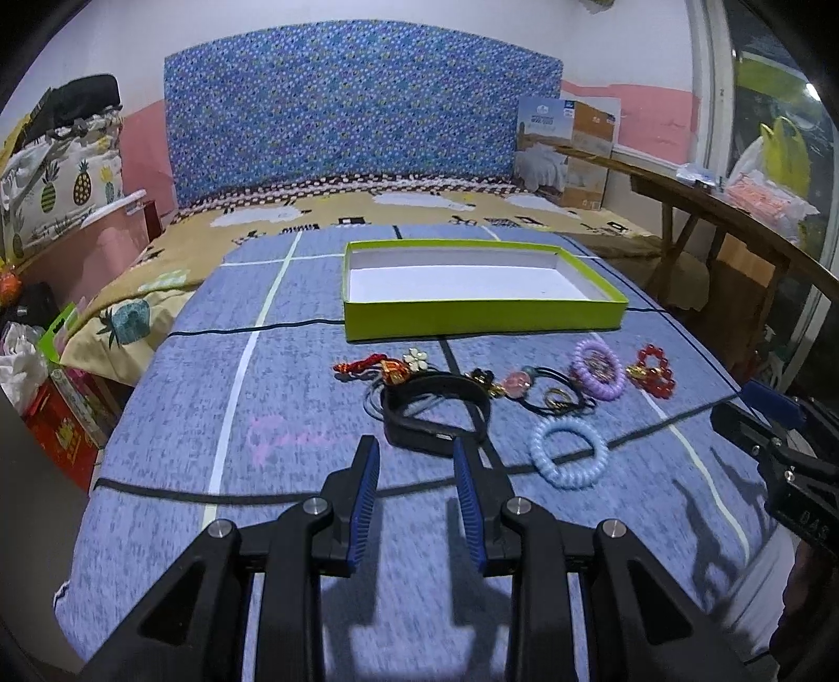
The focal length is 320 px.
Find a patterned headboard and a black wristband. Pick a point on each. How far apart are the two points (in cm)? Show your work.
Patterned headboard: pixel (327, 98), depth ≈ 101.8 cm
Black wristband: pixel (403, 432), depth ≈ 17.3 cm
Difference in the image plane ≈ 123.5 cm
Depth difference = 101.8 − 17.3 = 84.5 cm
Straight-line distance = √(difference in the image plane² + depth difference²) = √(123.5² + 84.5²) = 149.6 cm
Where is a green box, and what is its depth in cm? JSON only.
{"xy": [403, 287], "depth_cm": 32.9}
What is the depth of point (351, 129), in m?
1.143
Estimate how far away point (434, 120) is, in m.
1.202
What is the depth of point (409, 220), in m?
0.799
